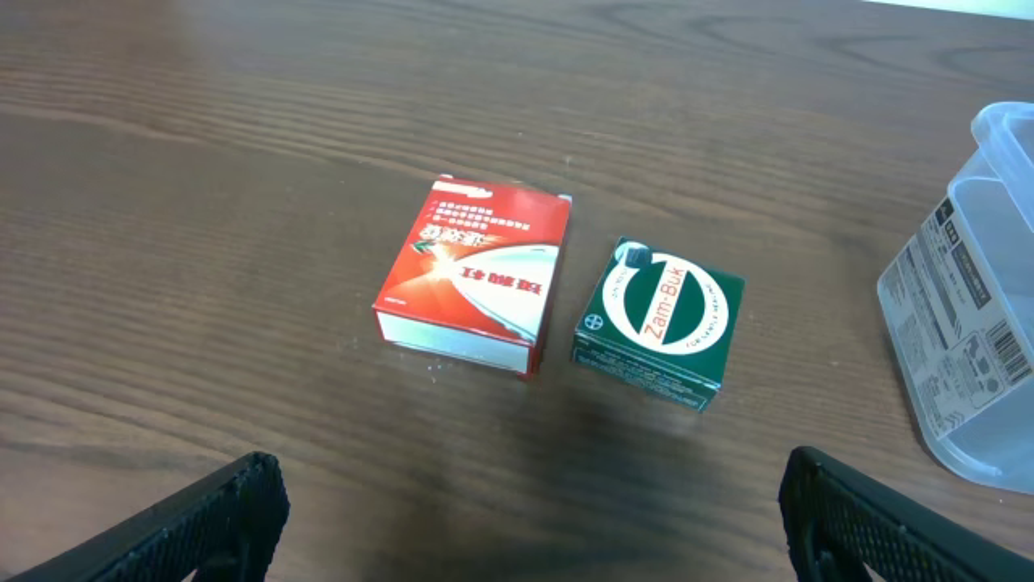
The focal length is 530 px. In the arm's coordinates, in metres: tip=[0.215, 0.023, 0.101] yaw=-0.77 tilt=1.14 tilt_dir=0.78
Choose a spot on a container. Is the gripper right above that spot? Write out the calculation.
Container: at (957, 282)
Going straight down, the gripper lands: below the image
Offset right in the image ≈ 0.174 m
Offset up in the image ≈ 0.099 m
Image right, in the arm's axes = (cos(yaw), sin(yaw)) = (cos(-0.77), sin(-0.77)) = (0.718, -0.696)
Image up, in the arm's axes = (-sin(yaw), cos(yaw)) = (0.696, 0.718)
Move = offset right * image right + offset up * image up = 0.174 * (0.718, -0.696) + 0.099 * (0.696, 0.718) = (0.194, -0.050) m
New position = tip + move = (0.215, 0.023) + (0.194, -0.050) = (0.409, -0.027) m
Length of the move = sqrt(0.194^2 + (-0.050)^2) = 0.200 m
Lined up (within 0.02 m)? 0.200 >= 0.02, so no
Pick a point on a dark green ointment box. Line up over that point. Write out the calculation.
Dark green ointment box: at (658, 317)
Going straight down, the gripper lands: below the image
Offset right in the image ≈ 0.065 m
Offset up in the image ≈ 0.101 m
Image right, in the arm's axes = (cos(yaw), sin(yaw)) = (cos(-0.77), sin(-0.77)) = (0.718, -0.696)
Image up, in the arm's axes = (-sin(yaw), cos(yaw)) = (0.696, 0.718)
Move = offset right * image right + offset up * image up = 0.065 * (0.718, -0.696) + 0.101 * (0.696, 0.718) = (0.117, 0.027) m
New position = tip + move = (0.215, 0.023) + (0.117, 0.027) = (0.332, 0.050) m
Length of the move = sqrt(0.117^2 + 0.027^2) = 0.120 m
Lined up before moving (within 0.02 m)? 0.120 >= 0.02, so no
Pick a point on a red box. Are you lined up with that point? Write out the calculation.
Red box: at (461, 304)
Going straight down, the gripper lands: below the image
Offset right in the image ≈ -0.020 m
Offset up in the image ≈ 0.102 m
Image right, in the arm's axes = (cos(yaw), sin(yaw)) = (cos(-0.77), sin(-0.77)) = (0.718, -0.696)
Image up, in the arm's axes = (-sin(yaw), cos(yaw)) = (0.696, 0.718)
Move = offset right * image right + offset up * image up = -0.020 * (0.718, -0.696) + 0.102 * (0.696, 0.718) = (0.057, 0.087) m
New position = tip + move = (0.215, 0.023) + (0.057, 0.087) = (0.272, 0.110) m
Length of the move = sqrt(0.057^2 + 0.087^2) = 0.104 m
Lined up (within 0.02 m)? 0.104 >= 0.02, so no
